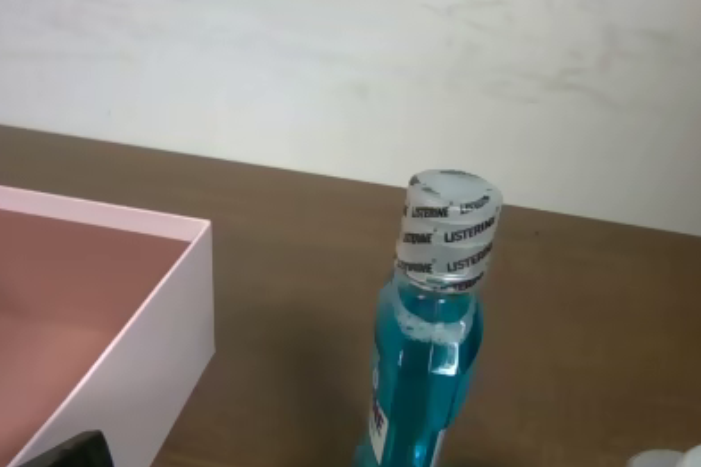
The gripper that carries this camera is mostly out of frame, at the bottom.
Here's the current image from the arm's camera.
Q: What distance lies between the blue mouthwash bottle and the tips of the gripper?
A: 10 centimetres
